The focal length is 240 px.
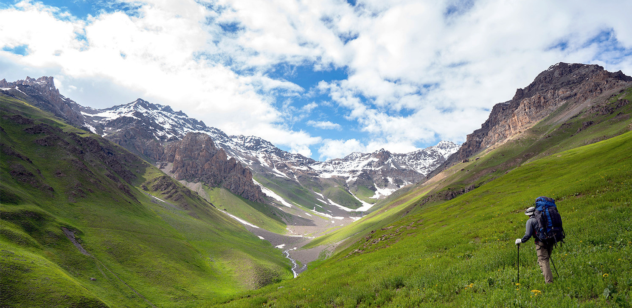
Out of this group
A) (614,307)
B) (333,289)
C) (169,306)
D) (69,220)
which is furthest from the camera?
(69,220)

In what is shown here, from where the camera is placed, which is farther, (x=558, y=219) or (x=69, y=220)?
(x=69, y=220)

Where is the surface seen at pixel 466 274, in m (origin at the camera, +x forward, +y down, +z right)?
(12.87, 6.36, 7.92)

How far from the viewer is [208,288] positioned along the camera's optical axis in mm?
62875

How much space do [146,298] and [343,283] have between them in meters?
53.0

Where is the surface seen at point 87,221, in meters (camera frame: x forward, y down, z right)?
(73.81, 20.41, -69.19)

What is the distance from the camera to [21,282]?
35.7 meters

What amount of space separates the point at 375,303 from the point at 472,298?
499 centimetres

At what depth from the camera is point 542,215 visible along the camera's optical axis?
36.4 feet

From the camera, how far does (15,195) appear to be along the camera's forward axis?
208 ft

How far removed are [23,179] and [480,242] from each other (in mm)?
121964

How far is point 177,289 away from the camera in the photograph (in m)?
57.3

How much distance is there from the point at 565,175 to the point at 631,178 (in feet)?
115

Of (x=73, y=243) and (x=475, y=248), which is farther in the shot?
(x=73, y=243)

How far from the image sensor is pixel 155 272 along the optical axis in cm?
6084

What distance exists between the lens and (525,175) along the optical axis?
220 feet

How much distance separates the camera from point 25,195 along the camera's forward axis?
224 feet

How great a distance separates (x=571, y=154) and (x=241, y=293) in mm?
106660

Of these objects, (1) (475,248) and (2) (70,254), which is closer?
(1) (475,248)

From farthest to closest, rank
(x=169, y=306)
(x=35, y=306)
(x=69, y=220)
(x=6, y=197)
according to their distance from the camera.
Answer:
(x=69, y=220) → (x=6, y=197) → (x=169, y=306) → (x=35, y=306)

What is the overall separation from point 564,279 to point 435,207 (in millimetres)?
71337

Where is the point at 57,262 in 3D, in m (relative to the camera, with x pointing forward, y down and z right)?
(48.00, 21.29, -50.75)

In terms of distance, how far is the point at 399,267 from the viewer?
18422mm
